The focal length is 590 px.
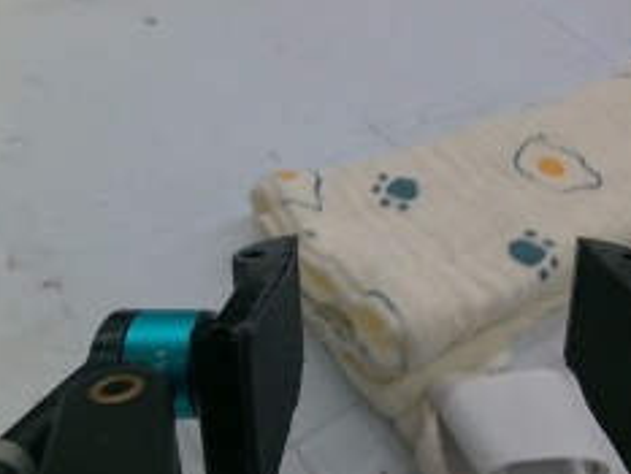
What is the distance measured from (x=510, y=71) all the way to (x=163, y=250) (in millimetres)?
181

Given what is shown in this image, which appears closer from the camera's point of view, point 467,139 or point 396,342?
point 396,342

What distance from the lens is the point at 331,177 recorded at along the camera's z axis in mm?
185

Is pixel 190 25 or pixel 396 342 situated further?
pixel 190 25

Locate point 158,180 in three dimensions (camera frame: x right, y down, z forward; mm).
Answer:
(-52, -19, 205)

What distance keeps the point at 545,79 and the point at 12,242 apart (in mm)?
228

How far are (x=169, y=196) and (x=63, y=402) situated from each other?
14.0 centimetres

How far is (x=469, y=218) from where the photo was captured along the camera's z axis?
0.559ft

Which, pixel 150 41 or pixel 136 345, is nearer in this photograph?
pixel 136 345

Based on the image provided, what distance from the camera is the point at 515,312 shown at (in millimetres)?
158

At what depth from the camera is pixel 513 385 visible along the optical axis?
14.2cm

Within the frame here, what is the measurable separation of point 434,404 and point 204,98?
15.2 cm

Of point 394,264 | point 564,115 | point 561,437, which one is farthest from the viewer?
point 564,115

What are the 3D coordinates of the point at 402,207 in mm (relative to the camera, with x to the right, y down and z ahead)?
(26, -9, 176)

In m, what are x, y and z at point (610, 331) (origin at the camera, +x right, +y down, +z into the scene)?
(0.046, 0.015, 0.086)

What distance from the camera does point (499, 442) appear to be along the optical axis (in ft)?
0.415

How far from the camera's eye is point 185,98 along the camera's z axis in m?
0.235

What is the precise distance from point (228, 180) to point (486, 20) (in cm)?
17.7

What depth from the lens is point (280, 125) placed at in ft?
0.751

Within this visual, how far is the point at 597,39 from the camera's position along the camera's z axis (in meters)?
0.300

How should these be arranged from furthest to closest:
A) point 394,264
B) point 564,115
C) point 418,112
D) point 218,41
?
point 218,41 > point 418,112 > point 564,115 > point 394,264

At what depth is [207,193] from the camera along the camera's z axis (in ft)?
0.663

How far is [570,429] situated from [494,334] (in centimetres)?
3.3
